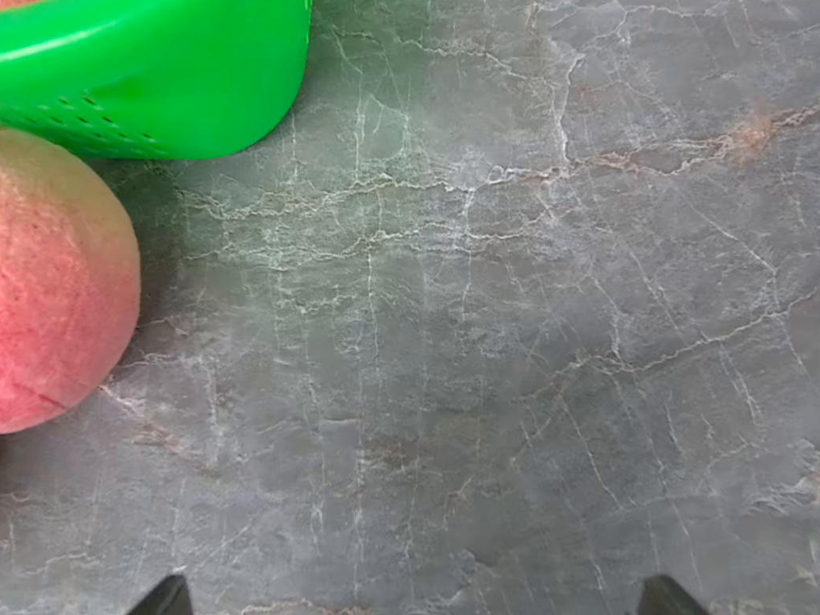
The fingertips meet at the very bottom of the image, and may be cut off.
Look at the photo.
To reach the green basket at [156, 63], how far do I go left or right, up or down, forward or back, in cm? The move that takes the tool tip to the green basket, in its own frame, is 4.7 cm left, 8.1 cm up and 4.3 cm forward.
